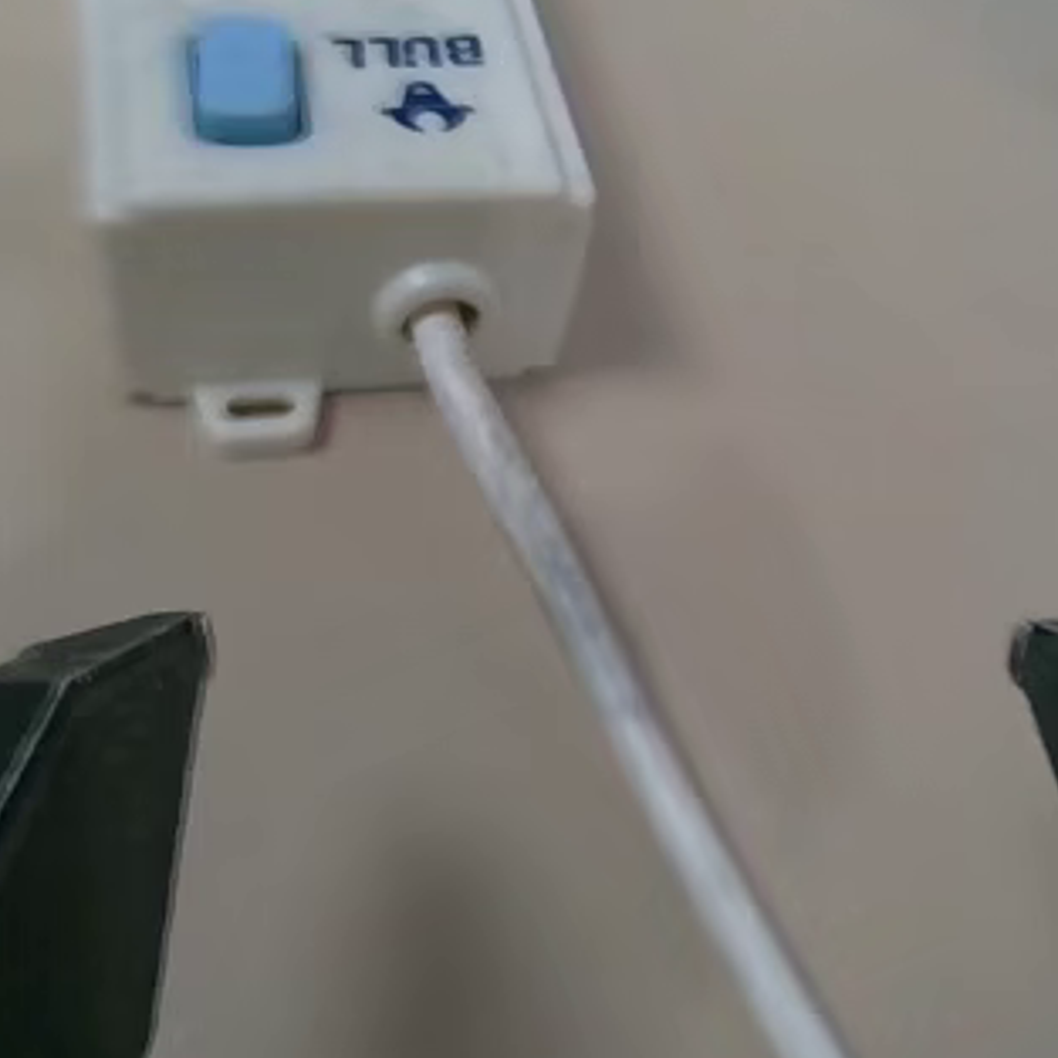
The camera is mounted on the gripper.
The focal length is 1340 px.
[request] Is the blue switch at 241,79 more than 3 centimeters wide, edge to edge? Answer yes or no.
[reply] No
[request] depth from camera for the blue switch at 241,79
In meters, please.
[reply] 0.159
